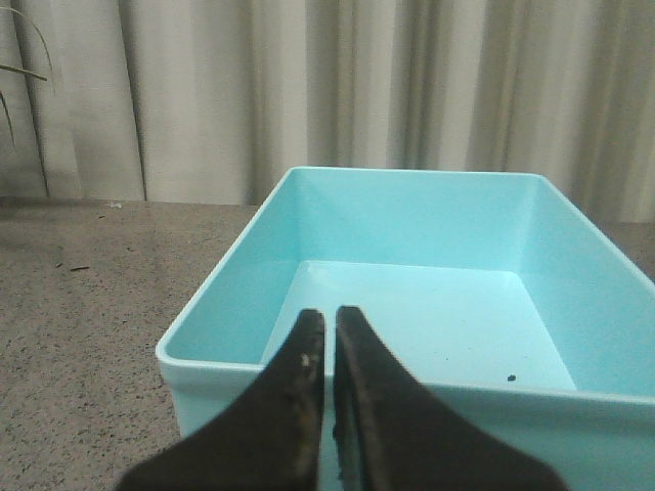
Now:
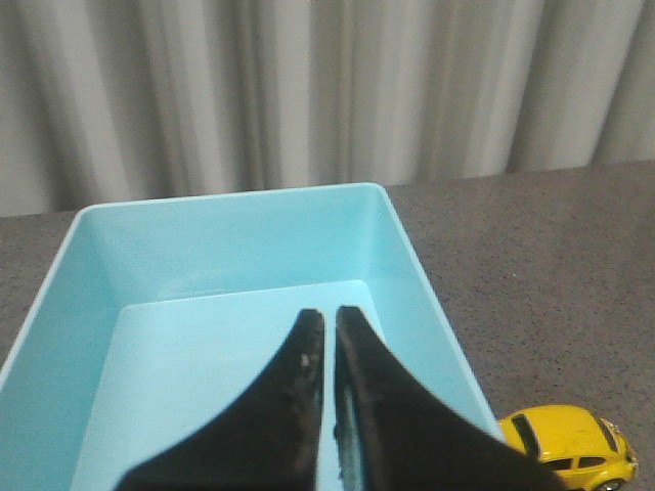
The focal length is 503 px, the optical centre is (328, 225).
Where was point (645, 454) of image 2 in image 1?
out of view
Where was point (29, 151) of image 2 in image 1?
[240, 154]
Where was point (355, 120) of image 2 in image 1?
[512, 155]
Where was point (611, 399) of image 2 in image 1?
out of view
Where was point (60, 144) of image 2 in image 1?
[262, 154]
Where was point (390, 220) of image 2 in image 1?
[550, 198]
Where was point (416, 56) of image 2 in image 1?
[577, 100]
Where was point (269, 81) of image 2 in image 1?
[439, 113]
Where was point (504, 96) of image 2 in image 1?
out of view
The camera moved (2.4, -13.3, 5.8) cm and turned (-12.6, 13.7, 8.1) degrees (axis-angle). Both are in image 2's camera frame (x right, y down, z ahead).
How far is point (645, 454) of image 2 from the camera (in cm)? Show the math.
Match in image 1: out of view, so can't triangulate
Depth by eye ≈ 33.6 cm
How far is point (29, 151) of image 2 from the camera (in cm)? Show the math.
Match in image 1: (240, 154)
Lens distortion: small
Corrected for the turn = (240, 154) rotated by (12.6, -13.7, -8.1) degrees = (79, 49)
Parallax in y = 49 − 151 = -102 px
Pixels from centre = 49 − 225 = -176 px
Depth = (focal length × move down − pixels from centre × move ahead) / parallax = (503 × (-13.3) − (-176) × 5.8) / (-102) = (-6689.9 − (-1020.8)) / (-102) = -5669.1 / (-102) = 55.6 cm
